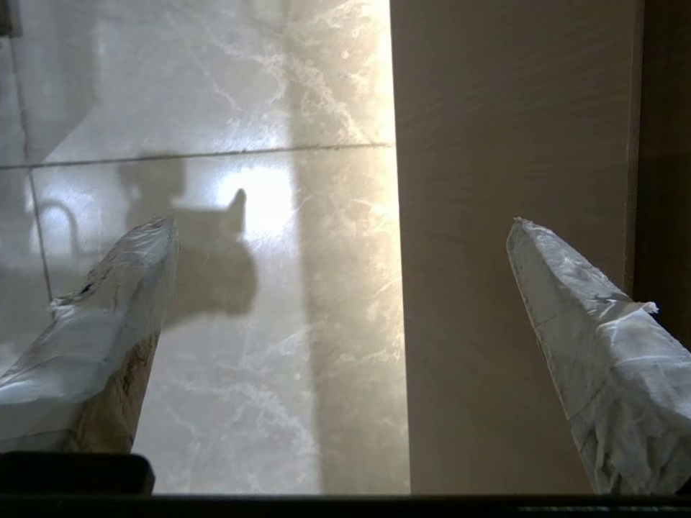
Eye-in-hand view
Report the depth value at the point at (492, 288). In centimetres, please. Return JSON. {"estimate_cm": 32.7}
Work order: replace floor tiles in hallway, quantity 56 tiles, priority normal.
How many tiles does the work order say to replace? The work order says to replace 56 tiles.
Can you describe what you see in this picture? Two gripper fingers wrapped in worn, pale tape point toward a shiny, marbled tile floor with shadows on it, next to a flat brown surface on the right.
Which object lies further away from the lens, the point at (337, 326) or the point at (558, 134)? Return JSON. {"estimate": "point at (337, 326)"}
